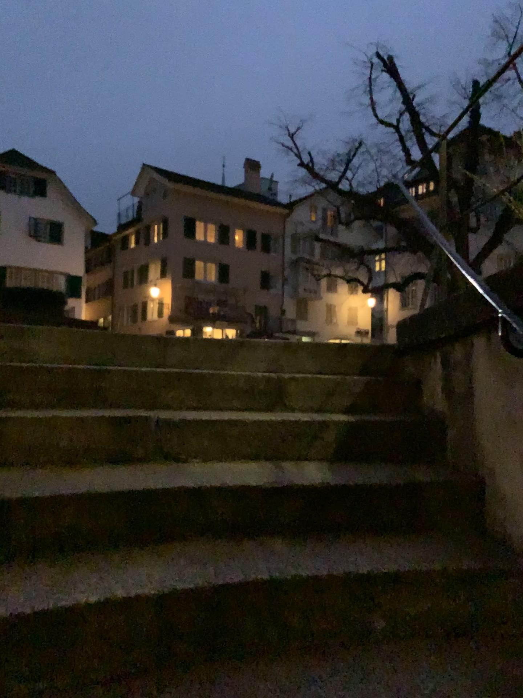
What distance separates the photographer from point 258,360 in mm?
2758

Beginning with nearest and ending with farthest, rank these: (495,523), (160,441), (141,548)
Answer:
1. (141,548)
2. (495,523)
3. (160,441)

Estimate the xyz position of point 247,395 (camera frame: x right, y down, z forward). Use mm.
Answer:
(-52, 225, 2434)

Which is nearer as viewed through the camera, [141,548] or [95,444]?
[141,548]

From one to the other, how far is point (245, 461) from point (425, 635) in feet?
2.56

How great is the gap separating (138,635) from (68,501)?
41cm

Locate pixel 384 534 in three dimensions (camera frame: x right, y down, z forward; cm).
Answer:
(39, 60, 183)

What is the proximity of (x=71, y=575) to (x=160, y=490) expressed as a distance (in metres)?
0.34

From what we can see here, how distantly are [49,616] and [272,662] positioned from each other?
53 cm

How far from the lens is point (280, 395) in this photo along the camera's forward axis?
2482 millimetres

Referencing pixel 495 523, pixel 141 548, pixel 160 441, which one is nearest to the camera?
pixel 141 548

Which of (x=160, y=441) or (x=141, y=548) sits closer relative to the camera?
(x=141, y=548)

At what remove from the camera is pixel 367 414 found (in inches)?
95.4

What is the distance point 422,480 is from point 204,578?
0.89 m

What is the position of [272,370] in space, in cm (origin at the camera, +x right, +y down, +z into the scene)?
(5, 13, 267)

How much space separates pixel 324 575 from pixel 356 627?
146 millimetres

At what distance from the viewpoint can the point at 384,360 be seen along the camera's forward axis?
2.86m

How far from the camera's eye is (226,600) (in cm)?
138

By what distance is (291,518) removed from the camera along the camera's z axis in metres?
1.79

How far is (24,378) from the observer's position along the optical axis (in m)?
2.07

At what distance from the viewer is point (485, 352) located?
1920 mm

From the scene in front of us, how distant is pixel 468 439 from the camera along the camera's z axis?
6.67ft
